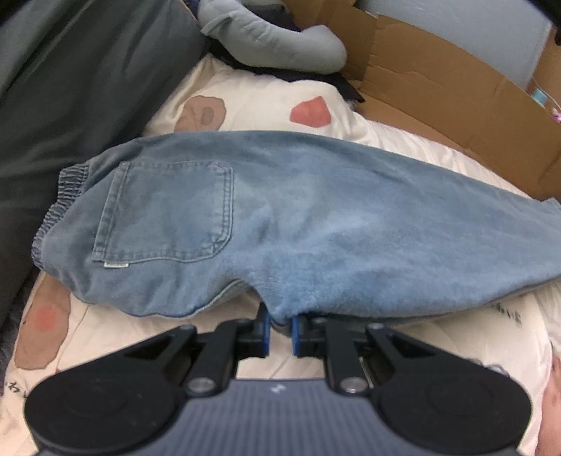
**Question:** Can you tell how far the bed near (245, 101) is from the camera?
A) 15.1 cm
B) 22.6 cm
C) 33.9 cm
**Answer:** C

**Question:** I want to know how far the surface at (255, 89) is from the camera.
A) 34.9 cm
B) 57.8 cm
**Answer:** A

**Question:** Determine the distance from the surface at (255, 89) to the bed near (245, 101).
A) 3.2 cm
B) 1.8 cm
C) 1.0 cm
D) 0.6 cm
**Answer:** A

